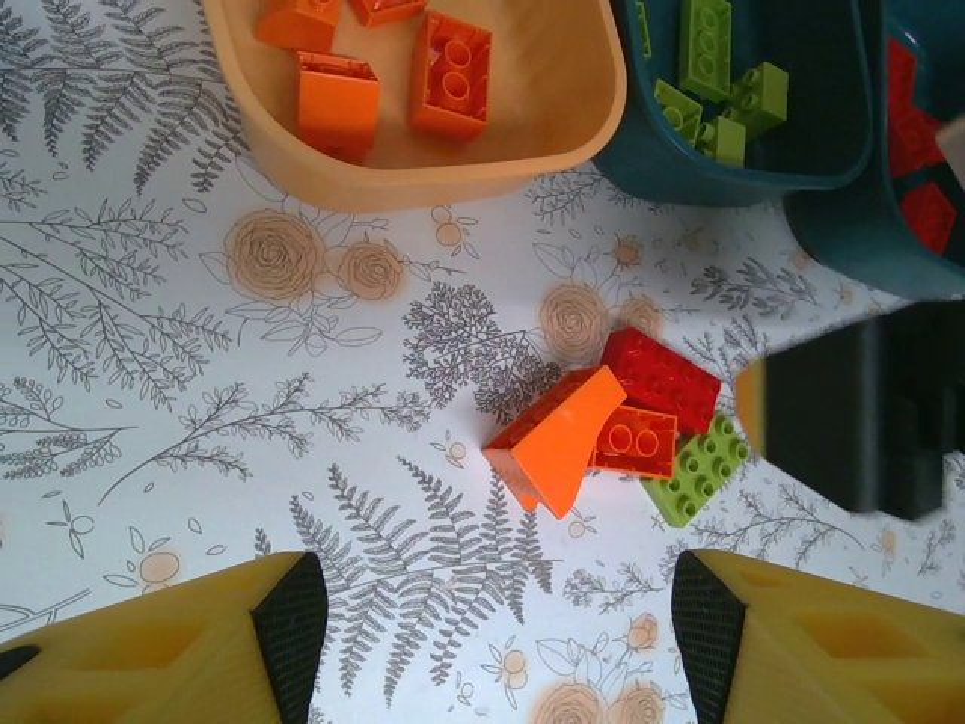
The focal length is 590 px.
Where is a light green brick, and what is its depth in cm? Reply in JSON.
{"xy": [759, 97], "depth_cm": 33.5}
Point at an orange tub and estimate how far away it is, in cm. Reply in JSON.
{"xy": [558, 91], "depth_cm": 28.3}
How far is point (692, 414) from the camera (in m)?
0.301
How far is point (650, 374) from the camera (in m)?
0.293
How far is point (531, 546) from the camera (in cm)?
27.7
